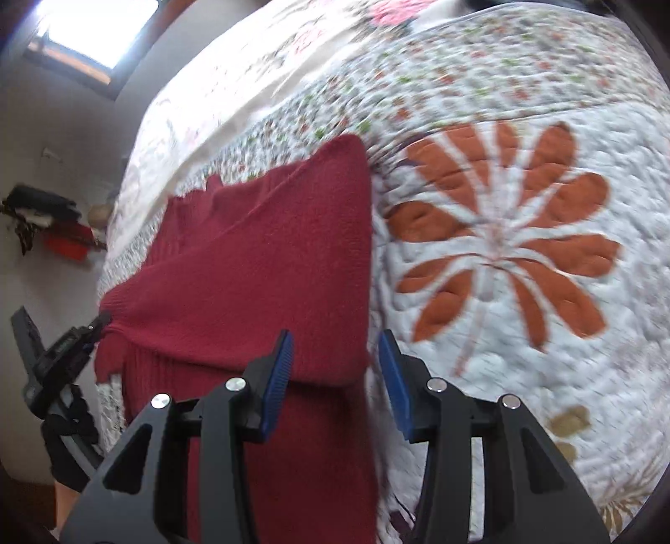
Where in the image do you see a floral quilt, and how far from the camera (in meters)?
[502,250], 0.110 meters

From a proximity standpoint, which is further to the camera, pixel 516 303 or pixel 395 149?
pixel 395 149

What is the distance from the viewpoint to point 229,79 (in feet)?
1.385

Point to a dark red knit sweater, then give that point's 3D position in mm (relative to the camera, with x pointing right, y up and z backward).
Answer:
(259, 267), at (-61, 7, -204)

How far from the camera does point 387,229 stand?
0.549ft

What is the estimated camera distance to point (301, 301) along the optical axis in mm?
175

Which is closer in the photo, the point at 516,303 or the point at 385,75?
the point at 516,303

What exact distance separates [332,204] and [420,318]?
9.7 centimetres

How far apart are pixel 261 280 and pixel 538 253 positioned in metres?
0.190

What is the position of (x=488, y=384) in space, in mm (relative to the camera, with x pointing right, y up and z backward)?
(77, -54, -105)

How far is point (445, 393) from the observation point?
7.2cm

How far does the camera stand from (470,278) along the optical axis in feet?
0.391

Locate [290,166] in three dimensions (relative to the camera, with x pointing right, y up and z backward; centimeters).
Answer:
(-4.2, 10.6, -23.0)

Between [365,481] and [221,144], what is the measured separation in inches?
17.27

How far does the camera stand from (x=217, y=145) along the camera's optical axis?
13.28 inches

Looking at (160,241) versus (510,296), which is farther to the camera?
(160,241)

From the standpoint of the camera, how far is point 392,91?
0.168m

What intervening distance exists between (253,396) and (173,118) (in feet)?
2.718

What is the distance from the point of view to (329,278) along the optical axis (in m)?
0.167
